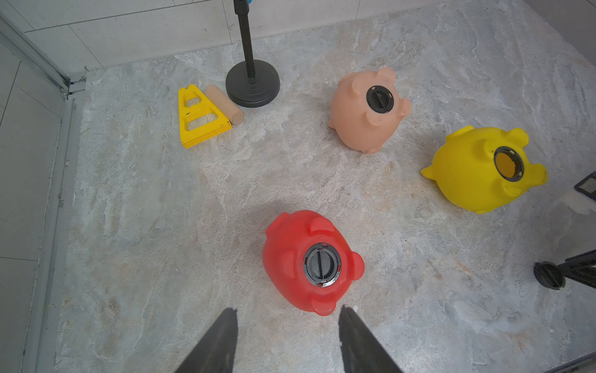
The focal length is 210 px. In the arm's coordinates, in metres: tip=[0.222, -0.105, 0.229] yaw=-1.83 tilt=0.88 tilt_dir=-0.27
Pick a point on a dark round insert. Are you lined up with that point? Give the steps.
Dark round insert: pixel (379, 97)
Going straight down, the gripper lands at: (287, 301)
Error right in the image ≈ 0.140 m
Error up in the image ≈ 0.260 m
Image right, in the arm's axes = (cos(yaw), sin(yaw)) = (cos(-1.83), sin(-1.83)) = (-0.256, -0.967)
Image up, in the arm's axes = (-sin(yaw), cos(yaw)) = (0.967, -0.256)
Move = error right × image right + error up × image up = 0.140 × (-0.256, -0.967) + 0.260 × (0.967, -0.256) = (0.216, -0.202) m
Goal = tip + move = (0.222, -0.105) + (0.216, -0.202) = (0.438, -0.307) m
Length of the move = √(0.216² + (-0.202)²) = 0.296 m
Lined up (within 0.02 m)? 0.296 ≥ 0.02, so no
